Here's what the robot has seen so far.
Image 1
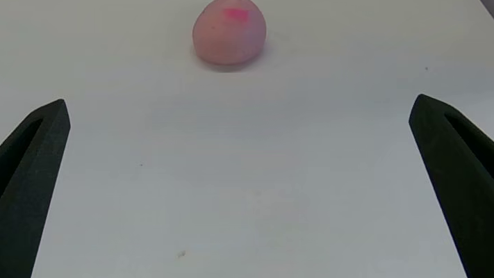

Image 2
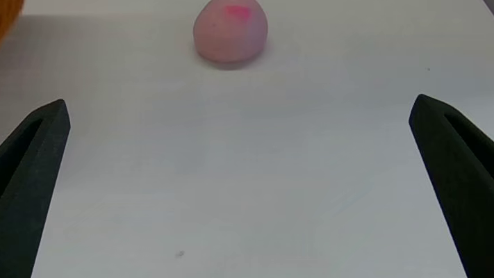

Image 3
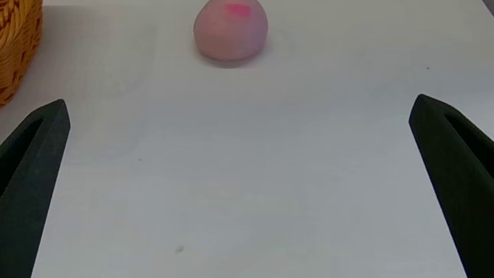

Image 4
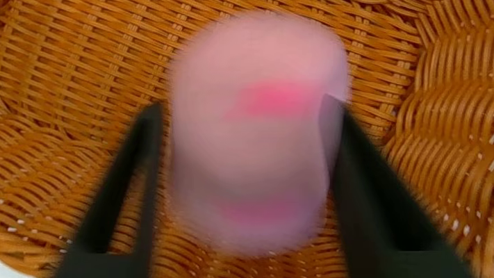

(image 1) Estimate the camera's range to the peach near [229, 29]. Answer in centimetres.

The camera is separated from the peach near [229, 29] by 35.9cm.

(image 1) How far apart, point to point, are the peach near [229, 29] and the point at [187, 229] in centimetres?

A straight line from the peach near [229, 29] to the point at [187, 229] would be 16.6cm long.

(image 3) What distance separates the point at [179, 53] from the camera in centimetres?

The point at [179, 53] has a depth from the camera of 39.0cm.

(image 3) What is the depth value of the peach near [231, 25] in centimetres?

The peach near [231, 25] is at a depth of 35.8cm.

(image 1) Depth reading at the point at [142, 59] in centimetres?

The camera's distance to the point at [142, 59] comes out to 38.9cm.

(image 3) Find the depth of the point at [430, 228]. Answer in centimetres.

The point at [430, 228] sits 29.4cm from the camera.

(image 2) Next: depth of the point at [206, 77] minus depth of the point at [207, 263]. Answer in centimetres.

Relative to the point at [207, 263], the point at [206, 77] is further back by 10.6cm.

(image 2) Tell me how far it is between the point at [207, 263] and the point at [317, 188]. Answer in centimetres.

Measured in 3D, the distance from the point at [207, 263] to the point at [317, 188] is 9.1cm.

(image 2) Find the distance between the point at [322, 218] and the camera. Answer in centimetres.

The camera is separated from the point at [322, 218] by 29.2cm.

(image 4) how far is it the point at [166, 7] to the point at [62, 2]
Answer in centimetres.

The real-world distance between the point at [166, 7] and the point at [62, 2] is approximately 6.5cm.

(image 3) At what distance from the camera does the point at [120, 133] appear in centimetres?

The camera depth at the point at [120, 133] is 32.5cm.

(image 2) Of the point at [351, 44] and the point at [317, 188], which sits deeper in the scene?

Of the point at [351, 44] and the point at [317, 188], the one with the larger depth is the point at [351, 44].

